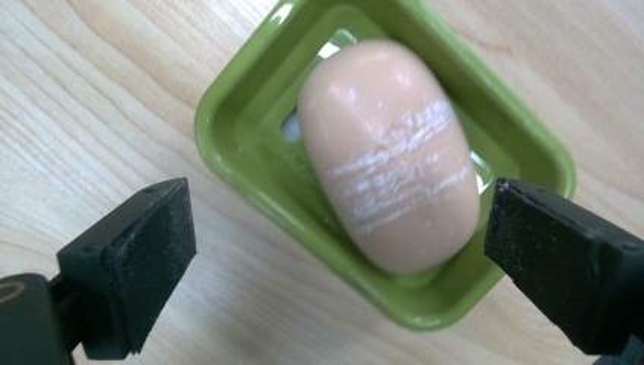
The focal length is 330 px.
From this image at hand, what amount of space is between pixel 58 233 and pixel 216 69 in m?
0.108

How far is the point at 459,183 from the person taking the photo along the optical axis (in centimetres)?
11.6

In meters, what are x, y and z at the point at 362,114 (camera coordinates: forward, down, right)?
(0.109, -0.023, 0.014)

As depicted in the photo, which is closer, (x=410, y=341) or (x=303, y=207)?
(x=303, y=207)

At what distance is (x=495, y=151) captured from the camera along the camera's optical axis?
142 millimetres

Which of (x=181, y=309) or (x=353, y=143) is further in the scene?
(x=181, y=309)

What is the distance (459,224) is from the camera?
12.0 centimetres

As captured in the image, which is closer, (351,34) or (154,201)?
(154,201)

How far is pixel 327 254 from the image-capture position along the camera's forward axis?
0.117 metres

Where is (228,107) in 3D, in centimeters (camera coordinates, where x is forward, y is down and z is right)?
(11.9, -2.7, -3.3)

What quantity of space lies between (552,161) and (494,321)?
8.8 cm

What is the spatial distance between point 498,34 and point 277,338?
0.575 feet

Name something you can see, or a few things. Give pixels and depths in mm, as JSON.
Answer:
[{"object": "lime-green rectangular plastic soap dish", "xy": [234, 114], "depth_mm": 127}]

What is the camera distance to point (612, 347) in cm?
6.5

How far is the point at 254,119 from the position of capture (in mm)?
137

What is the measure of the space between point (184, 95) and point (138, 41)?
29 mm

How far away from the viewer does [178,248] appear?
0.087 m

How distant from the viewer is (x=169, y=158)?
149mm
